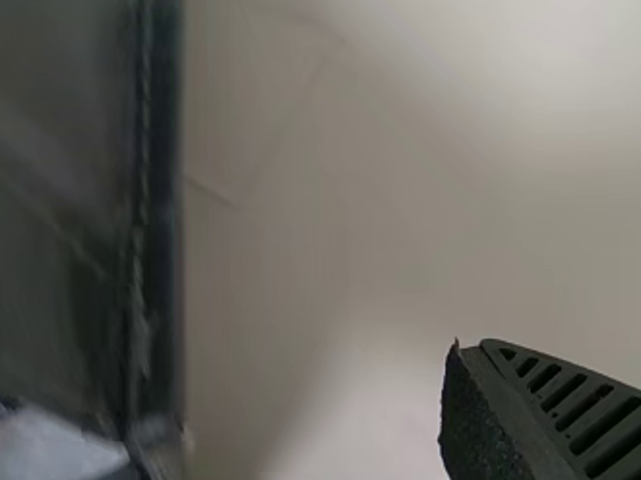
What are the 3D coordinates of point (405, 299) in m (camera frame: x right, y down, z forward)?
(0.019, 0.014, 0.175)

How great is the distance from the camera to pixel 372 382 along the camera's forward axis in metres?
0.17

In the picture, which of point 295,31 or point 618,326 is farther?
point 295,31

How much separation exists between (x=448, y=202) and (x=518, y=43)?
3.9 centimetres

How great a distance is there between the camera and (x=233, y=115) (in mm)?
211

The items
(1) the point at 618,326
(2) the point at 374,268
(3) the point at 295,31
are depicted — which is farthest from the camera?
(3) the point at 295,31

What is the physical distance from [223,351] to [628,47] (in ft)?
0.37

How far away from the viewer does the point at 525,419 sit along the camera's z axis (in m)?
0.10

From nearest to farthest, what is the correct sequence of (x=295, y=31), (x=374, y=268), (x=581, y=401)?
(x=581, y=401) → (x=374, y=268) → (x=295, y=31)

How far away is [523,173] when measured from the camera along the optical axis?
0.17 meters

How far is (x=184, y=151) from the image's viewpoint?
0.21m

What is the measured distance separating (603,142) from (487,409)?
0.291 feet

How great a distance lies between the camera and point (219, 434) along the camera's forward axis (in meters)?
0.18

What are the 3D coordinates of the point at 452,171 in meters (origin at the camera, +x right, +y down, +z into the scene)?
(0.029, -0.015, 0.180)

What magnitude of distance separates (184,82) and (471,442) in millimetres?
150

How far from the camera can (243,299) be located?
19.3 centimetres

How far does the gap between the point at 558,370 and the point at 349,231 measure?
86 mm

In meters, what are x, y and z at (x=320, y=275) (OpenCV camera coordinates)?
(0.000, 0.009, 0.186)

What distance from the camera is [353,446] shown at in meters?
0.17

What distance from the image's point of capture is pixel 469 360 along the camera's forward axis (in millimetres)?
110

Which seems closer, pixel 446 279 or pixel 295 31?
pixel 446 279

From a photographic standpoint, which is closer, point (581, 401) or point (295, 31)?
point (581, 401)

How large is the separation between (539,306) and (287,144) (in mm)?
76
